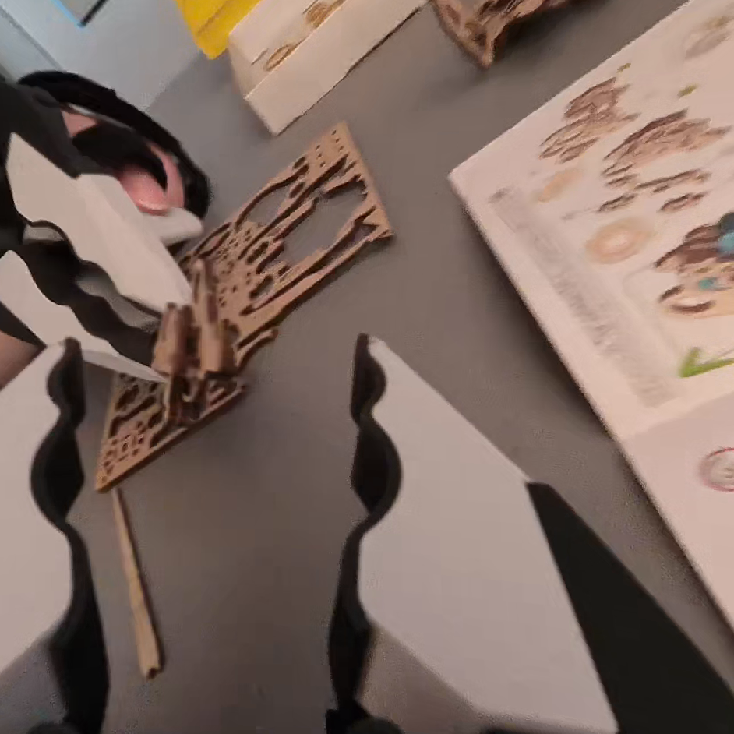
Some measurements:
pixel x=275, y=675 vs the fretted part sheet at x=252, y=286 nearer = pixel x=275, y=675
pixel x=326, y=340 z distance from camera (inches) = 10.1
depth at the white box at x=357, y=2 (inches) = 15.2
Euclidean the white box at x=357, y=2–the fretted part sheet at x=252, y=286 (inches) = 7.6
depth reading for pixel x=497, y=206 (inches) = 9.3
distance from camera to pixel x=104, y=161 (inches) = 9.0
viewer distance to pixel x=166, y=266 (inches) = 7.4
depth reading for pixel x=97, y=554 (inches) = 10.2
